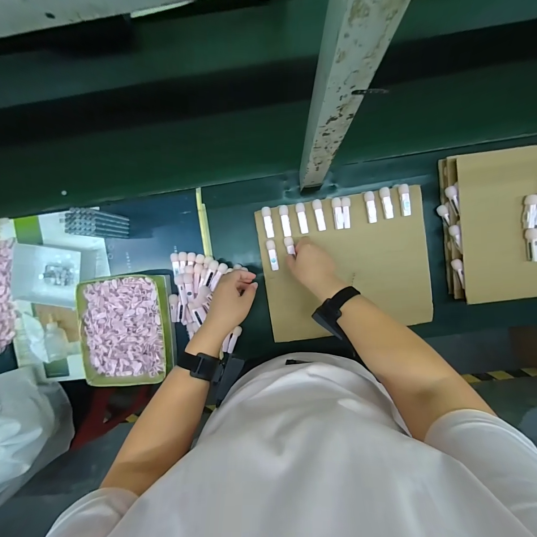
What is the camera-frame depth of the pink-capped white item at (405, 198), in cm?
53.0
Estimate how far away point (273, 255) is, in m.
0.549
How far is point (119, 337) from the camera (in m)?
0.548
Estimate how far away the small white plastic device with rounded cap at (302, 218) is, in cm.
54.0
